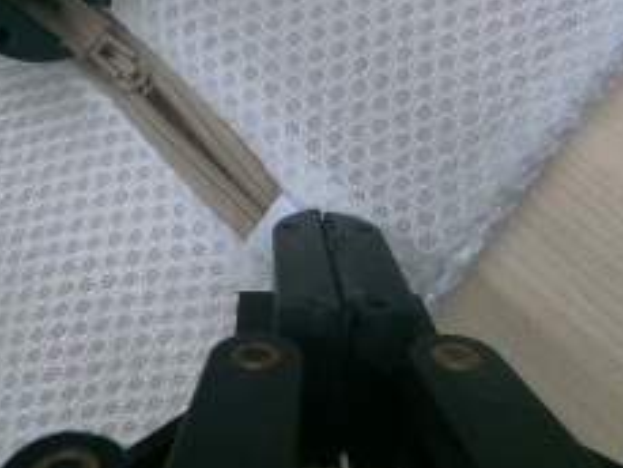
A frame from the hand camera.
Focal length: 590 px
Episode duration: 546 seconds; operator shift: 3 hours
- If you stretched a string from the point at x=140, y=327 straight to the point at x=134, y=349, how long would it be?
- 0.4 centimetres
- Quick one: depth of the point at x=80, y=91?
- 12.3 centimetres
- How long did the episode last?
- 546 seconds
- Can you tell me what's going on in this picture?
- A dark gripper with closed jaws is positioned over a white item with a beige zipper, on a light wood-look surface.
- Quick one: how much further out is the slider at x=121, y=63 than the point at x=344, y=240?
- 3.3 centimetres
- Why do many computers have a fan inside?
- A fan moves air through the computer to keep its parts from overheating.
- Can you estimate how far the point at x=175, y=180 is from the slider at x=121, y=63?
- 2.8 centimetres
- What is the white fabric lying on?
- The white fabric is lying on a light wood-look surface.
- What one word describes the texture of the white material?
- Mesh
